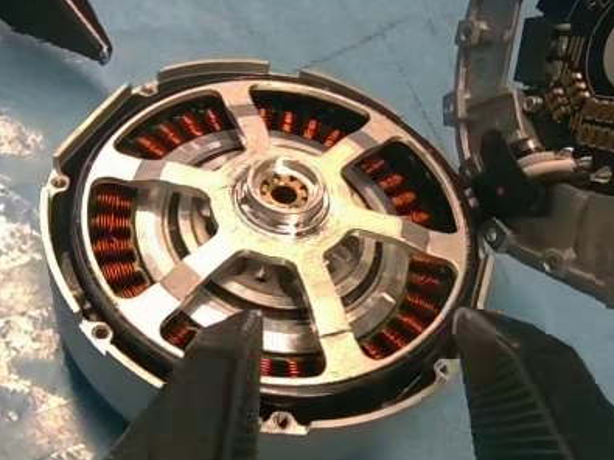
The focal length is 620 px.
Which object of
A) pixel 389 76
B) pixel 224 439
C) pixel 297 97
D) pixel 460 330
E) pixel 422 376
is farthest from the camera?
pixel 389 76

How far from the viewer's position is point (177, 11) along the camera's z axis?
22.0cm

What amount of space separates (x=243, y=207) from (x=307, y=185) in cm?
1.6

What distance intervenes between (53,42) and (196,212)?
3.33 inches

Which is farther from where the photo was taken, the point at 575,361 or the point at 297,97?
the point at 297,97

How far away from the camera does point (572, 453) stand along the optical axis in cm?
6.3

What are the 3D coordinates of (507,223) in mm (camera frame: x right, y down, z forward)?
(46, -1, 143)

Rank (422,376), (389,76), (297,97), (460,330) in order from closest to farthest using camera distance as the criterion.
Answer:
(460,330) → (422,376) → (297,97) → (389,76)

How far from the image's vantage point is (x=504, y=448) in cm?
7.8

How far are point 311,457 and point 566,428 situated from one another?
0.068 metres

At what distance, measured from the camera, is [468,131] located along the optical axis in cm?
15.0

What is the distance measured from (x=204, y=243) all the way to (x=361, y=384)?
4.5 cm

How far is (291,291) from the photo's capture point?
13.0 centimetres

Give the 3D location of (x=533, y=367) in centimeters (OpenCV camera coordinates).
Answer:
(2.8, 1.7, 7.5)

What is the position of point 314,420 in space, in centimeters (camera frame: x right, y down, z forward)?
(0.2, 3.7, 11.6)

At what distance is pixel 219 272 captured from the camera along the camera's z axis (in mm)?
129

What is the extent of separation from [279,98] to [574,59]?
2.70 inches

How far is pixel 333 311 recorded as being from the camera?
0.406ft

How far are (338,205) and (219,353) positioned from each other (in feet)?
0.217

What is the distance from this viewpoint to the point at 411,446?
0.143 metres

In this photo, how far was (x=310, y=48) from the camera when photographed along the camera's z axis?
228mm

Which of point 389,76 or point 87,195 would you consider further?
point 389,76

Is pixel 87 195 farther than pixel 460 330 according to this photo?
Yes
